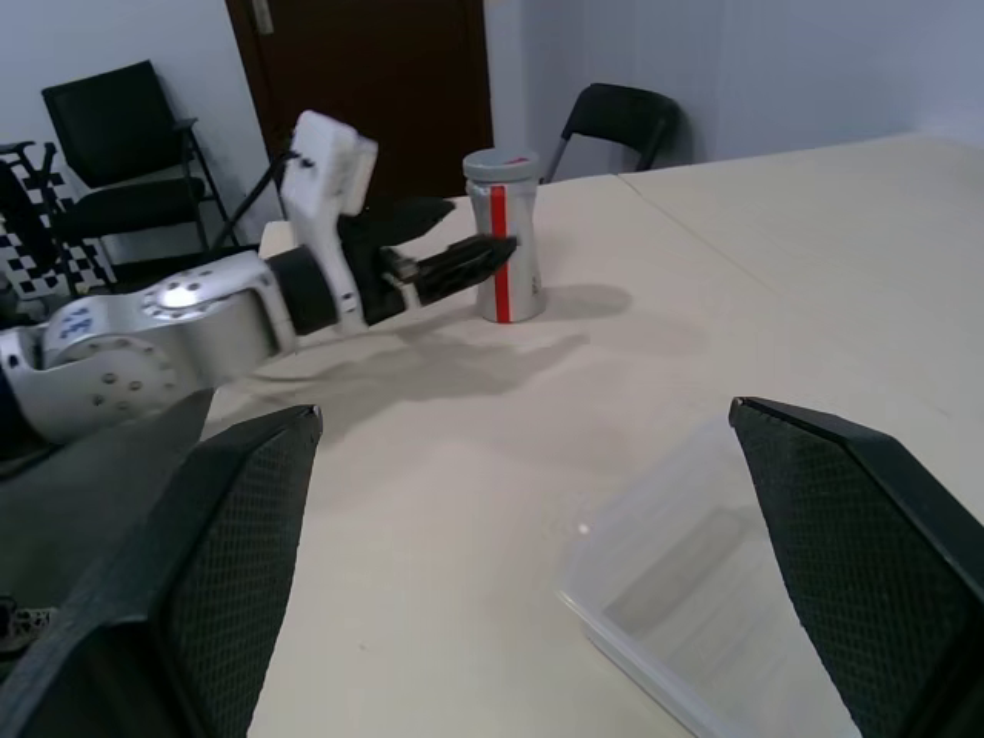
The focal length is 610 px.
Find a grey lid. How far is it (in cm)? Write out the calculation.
Location: (494, 165)
Edge pixels: (463, 166), (538, 166)
Span in the image = 538 − 463 = 75 px
Actual span ≈ 5.0 cm
Distance = focal length × actual span ÷ span in the image = 610 × 5.0 ÷ 75 = 40.7 cm
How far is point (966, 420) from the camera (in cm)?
32.7
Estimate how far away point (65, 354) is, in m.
0.29
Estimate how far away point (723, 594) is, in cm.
25.3
